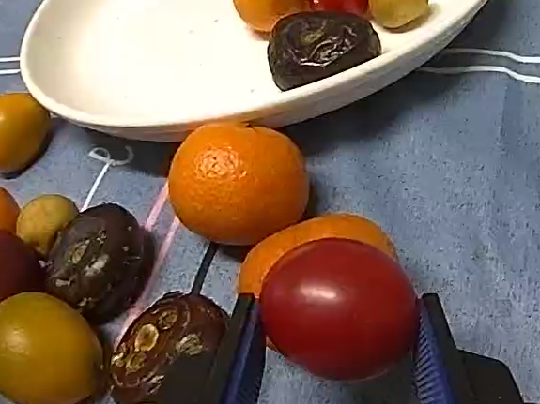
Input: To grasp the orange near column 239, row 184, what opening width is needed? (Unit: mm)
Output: 44 millimetres
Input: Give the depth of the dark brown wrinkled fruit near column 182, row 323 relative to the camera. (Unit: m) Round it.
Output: 0.15 metres
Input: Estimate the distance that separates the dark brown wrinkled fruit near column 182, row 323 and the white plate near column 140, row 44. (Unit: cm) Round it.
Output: 19 centimetres
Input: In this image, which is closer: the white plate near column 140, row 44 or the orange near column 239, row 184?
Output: the orange
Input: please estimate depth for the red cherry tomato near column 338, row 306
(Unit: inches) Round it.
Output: 4 inches
